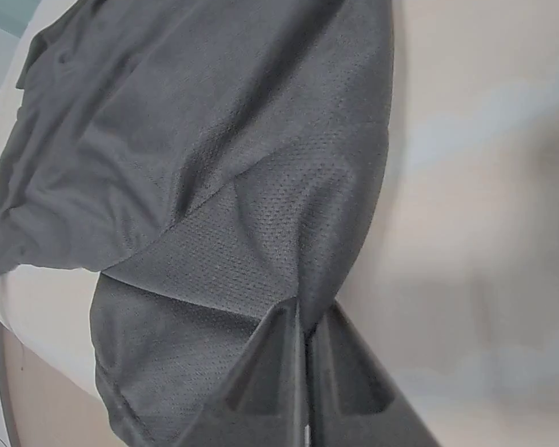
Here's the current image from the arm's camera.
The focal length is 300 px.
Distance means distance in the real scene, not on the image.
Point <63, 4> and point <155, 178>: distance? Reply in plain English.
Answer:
It comes to 63cm.
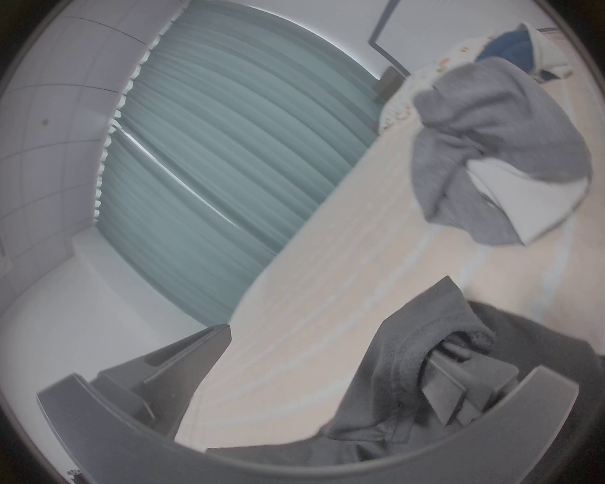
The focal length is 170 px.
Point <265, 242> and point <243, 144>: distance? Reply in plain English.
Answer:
It comes to 84cm.
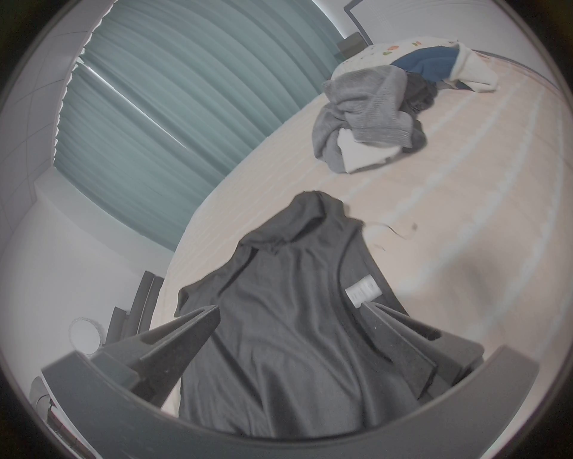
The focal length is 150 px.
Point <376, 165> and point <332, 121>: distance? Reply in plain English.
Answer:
It comes to 13cm.
